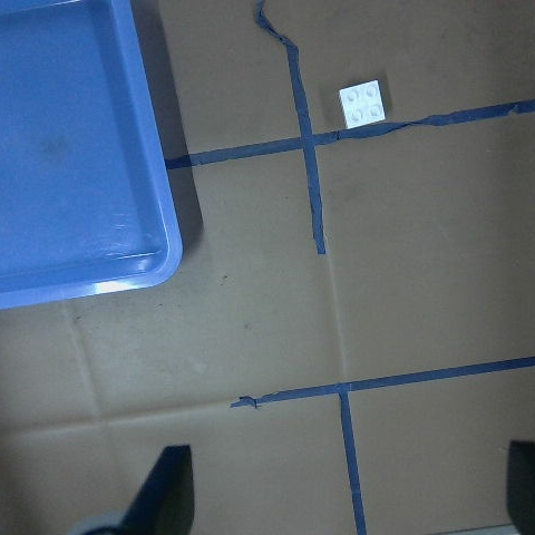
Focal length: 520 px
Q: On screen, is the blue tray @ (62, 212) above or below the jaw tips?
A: Above
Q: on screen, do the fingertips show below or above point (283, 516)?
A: Above
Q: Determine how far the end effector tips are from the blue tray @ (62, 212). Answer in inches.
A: About 15.8 inches
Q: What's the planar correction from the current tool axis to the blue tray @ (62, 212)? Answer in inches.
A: Left by 9.3 inches and up by 2.9 inches
